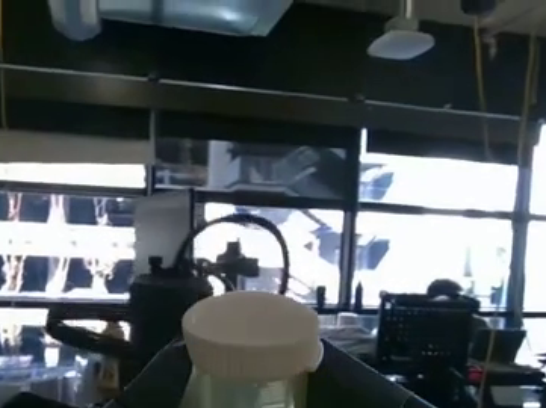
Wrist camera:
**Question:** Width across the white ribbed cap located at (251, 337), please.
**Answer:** 24 mm or so.

